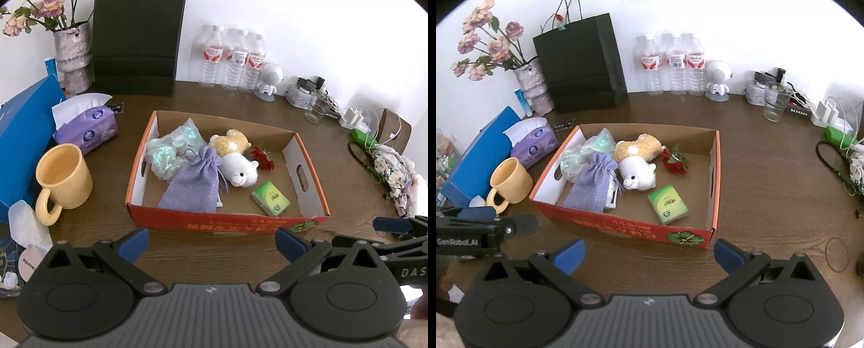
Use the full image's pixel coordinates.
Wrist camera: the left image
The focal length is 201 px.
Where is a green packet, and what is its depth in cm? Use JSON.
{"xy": [271, 198], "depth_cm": 36.9}
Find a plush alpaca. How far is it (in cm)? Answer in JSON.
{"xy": [236, 163], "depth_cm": 36.9}
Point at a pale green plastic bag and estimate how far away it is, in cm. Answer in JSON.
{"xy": [170, 150], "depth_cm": 33.9}
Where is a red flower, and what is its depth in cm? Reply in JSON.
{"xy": [263, 158], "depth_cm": 40.8}
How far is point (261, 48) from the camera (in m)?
0.550
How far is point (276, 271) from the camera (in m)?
0.306
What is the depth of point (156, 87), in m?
0.538
